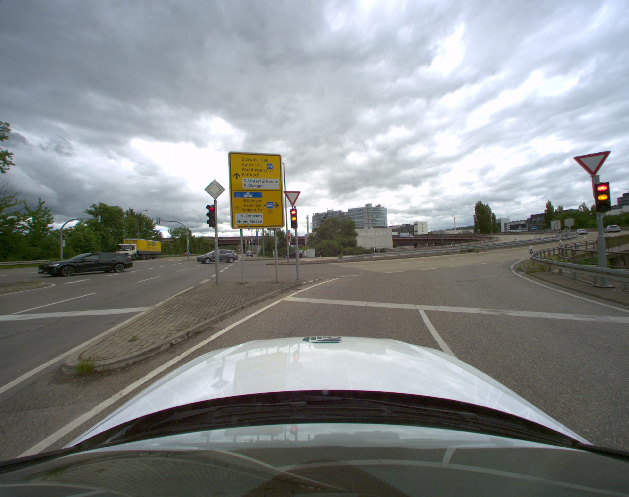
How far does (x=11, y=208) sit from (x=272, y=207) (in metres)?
38.4

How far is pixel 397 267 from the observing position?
17.0 m

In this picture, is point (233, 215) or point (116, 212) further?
point (116, 212)

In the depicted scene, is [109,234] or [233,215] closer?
[233,215]

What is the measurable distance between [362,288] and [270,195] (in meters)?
5.51

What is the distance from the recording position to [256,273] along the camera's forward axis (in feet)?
51.8

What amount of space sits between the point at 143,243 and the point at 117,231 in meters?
4.58

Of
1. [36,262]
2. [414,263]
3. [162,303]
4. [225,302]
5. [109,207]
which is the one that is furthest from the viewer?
[109,207]

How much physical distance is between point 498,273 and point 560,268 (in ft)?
9.54

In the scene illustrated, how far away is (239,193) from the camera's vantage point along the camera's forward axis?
10.0m

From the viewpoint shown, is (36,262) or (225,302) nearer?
(225,302)

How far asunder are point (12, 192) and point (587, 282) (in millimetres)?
49530

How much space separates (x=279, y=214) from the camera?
10.4 meters

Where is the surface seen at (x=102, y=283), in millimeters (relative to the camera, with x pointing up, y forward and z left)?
(-1763, 11695, 10769)

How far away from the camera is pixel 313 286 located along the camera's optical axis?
365 inches

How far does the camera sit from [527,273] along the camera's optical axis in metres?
11.8

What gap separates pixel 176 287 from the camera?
10100 mm

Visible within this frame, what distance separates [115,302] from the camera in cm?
710

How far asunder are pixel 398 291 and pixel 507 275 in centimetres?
746

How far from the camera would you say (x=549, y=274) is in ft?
34.2

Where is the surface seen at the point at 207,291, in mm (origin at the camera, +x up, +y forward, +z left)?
(-1486, 8072, 3812)

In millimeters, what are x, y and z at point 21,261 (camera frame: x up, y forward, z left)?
(-1596, 26072, 32915)

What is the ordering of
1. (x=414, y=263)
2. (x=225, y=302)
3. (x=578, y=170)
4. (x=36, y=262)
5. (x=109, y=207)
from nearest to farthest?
(x=225, y=302), (x=578, y=170), (x=414, y=263), (x=36, y=262), (x=109, y=207)
